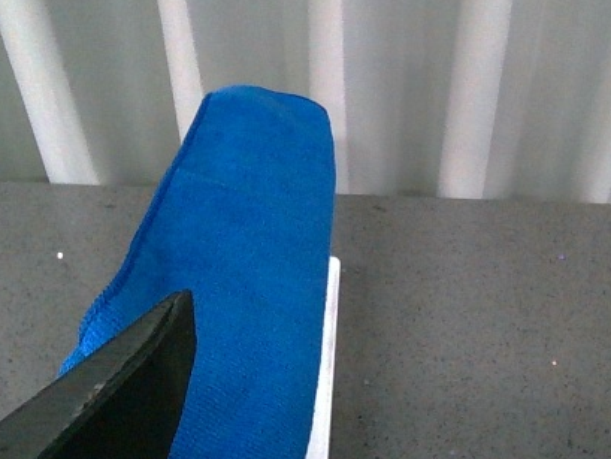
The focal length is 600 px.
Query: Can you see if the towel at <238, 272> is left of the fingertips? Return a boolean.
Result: True
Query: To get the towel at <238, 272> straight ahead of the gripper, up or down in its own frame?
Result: Down
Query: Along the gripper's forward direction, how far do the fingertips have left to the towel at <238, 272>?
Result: Approx. 17.6 centimeters
